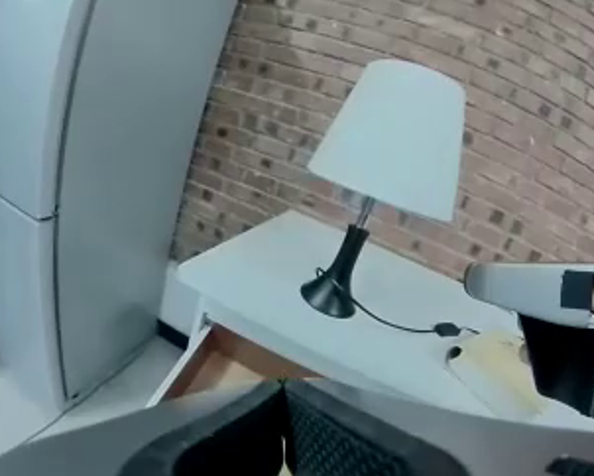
Query: Estimate how far the spot at (441,38) lies from the spot at (140,301) in the physical scene. Measure in inches. Roughly is fine. Tell me briefly.
Result: 52in
Query: Estimate how far the spot at (67,274) lies from the spot at (392,242) in the physical scene. Measure in inches. Roughly is fine. Tell me briefly.
Result: 36in
Query: Estimate how far the spot at (258,337) lies from the spot at (429,85) in the physical scene. Measure in inches. Roughly is fine. Tell me briefly.
Result: 17in
